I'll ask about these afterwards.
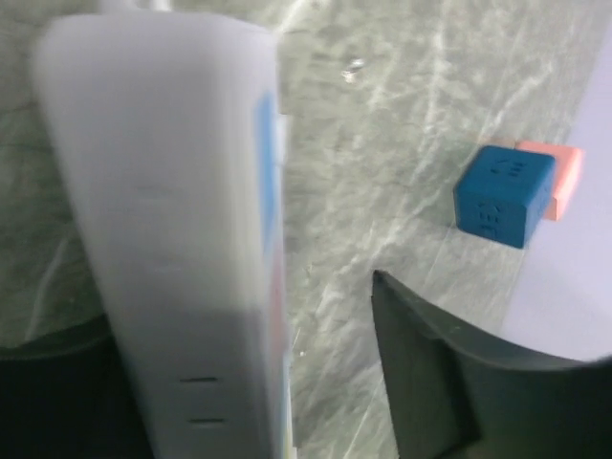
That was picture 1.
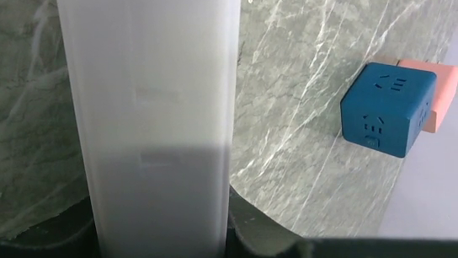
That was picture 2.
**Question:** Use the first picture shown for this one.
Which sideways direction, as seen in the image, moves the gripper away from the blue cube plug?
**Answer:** left

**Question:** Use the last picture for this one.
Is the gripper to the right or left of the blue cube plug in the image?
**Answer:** left

